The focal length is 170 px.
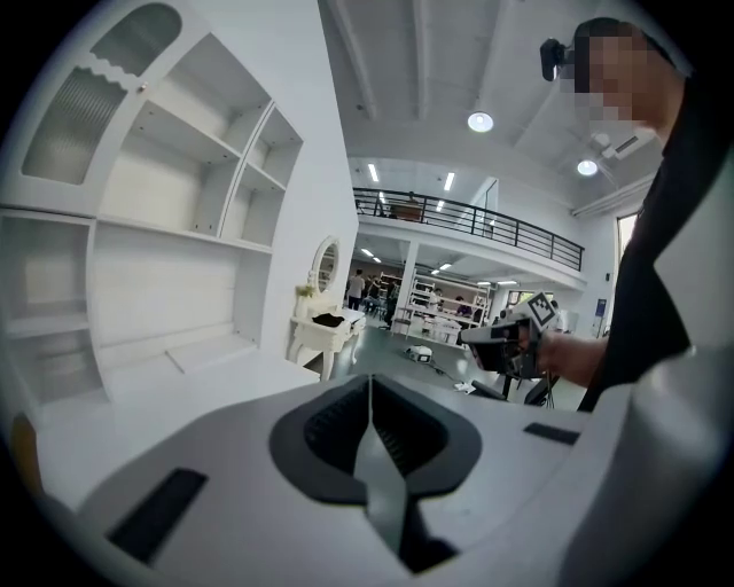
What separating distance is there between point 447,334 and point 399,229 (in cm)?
306.9

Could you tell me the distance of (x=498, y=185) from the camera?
150.25 inches

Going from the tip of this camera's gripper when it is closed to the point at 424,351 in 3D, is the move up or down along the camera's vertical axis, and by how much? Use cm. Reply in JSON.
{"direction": "down", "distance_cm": 96.2}

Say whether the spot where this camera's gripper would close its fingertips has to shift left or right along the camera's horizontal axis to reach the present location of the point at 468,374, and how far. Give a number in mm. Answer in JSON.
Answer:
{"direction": "right", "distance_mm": 1805}

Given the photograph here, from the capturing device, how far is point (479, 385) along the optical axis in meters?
0.961

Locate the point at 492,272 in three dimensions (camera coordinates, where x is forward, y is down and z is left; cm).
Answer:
(475.2, -68.1, -396.2)

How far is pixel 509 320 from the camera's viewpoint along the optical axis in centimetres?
26.9

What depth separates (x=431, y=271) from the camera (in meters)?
5.250

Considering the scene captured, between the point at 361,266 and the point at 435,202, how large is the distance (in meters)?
2.910

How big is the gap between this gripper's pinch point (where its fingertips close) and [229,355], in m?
0.856

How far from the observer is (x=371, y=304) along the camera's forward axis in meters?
5.204

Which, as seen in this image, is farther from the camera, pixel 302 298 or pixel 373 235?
pixel 373 235

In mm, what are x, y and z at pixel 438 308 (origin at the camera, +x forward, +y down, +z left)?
(4612, 426, -1996)

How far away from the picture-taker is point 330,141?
4.112 ft

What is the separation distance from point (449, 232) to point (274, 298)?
4.081 metres

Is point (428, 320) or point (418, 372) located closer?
point (418, 372)

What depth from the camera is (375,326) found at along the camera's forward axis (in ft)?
14.880

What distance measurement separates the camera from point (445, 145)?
3.586 metres

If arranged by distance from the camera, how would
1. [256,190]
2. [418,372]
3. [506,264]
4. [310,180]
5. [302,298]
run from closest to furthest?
[256,190]
[310,180]
[302,298]
[418,372]
[506,264]

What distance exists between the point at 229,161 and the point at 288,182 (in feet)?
0.991

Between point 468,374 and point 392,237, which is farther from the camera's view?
point 392,237

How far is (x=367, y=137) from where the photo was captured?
3920 millimetres

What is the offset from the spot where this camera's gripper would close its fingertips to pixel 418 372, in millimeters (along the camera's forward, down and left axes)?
(2421, 1183, -793)

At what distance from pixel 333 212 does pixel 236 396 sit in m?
1.742

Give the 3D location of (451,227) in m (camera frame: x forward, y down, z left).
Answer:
(4.082, -1.728, -2.188)

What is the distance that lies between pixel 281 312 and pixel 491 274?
5.866 m

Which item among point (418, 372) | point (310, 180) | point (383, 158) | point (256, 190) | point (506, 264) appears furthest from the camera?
point (383, 158)
